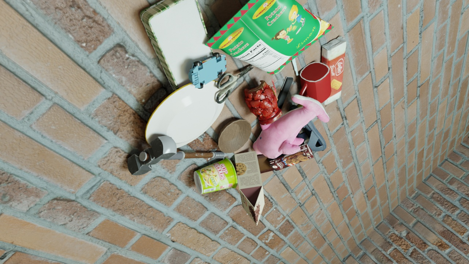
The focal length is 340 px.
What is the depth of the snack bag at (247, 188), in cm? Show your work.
Edges: (246, 152), (257, 224)
True size ≈ 22.4 cm
Size in the image = √((257 − 246)² + (224 − 152)²) = 73 px
Distance from the camera = focal length × true size ÷ size in the image = 340 × 22.4 ÷ 73 = 104.3 cm
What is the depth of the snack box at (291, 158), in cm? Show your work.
Edges: (270, 165), (311, 150)
True size ≈ 14.9 cm
Size in the image = √((311 − 270)² + (165 − 150)²) = 44 px
Distance from the camera = focal length × true size ÷ size in the image = 340 × 14.9 ÷ 44 = 115.1 cm
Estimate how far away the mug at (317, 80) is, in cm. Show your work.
Edges: (319, 62), (319, 102)
True size ≈ 12.3 cm
Size in the image = 102 − 62 = 40 px
Distance from the camera = focal length × true size ÷ size in the image = 340 × 12.3 ÷ 40 = 104.5 cm
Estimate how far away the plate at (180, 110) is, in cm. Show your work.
Edges: (147, 142), (218, 89)
True size ≈ 21.8 cm
Size in the image = √((218 − 147)² + (142 − 89)²) = 89 px
Distance from the camera = focal length × true size ÷ size in the image = 340 × 21.8 ÷ 89 = 83.3 cm
